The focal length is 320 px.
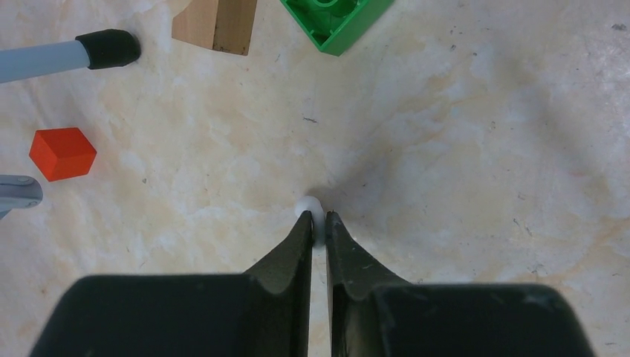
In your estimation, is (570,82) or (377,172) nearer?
(570,82)

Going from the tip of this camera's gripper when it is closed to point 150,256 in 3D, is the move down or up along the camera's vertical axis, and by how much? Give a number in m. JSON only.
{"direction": "down", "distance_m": 0.036}

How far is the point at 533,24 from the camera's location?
10.9 cm

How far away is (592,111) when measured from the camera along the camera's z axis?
10.7 cm

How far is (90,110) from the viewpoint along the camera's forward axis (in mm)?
218

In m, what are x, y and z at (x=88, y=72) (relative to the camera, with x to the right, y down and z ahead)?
(-0.153, -0.070, 0.210)

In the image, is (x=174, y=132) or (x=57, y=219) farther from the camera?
(x=57, y=219)

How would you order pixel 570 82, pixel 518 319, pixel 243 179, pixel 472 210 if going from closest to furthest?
pixel 518 319 → pixel 570 82 → pixel 472 210 → pixel 243 179

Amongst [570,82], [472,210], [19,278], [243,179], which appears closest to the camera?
[570,82]

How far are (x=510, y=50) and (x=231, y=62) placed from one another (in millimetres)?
124

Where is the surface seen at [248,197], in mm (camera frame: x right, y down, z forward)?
(-40, 10, 178)

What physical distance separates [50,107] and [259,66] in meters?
0.189

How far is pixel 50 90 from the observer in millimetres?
231

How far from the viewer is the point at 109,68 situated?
20.0 centimetres

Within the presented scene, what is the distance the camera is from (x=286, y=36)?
0.482 ft

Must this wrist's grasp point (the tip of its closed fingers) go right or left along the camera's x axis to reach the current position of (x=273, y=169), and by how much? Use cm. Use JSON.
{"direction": "left", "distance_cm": 2.4}

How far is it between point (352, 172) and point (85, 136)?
0.200 m

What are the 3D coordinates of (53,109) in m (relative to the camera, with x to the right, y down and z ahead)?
(-0.198, -0.051, 0.236)

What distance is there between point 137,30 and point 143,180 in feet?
0.301

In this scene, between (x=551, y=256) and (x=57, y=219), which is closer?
(x=551, y=256)

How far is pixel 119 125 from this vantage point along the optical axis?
0.208 metres

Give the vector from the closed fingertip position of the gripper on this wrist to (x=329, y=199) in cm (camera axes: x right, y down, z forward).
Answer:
(0.5, -0.9, 0.8)

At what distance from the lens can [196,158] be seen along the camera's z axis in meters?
0.187

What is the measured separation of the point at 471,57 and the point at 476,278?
9.0 centimetres

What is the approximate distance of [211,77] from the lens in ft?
0.556

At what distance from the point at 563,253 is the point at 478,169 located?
44mm

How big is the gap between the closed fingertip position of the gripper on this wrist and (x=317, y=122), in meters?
0.046
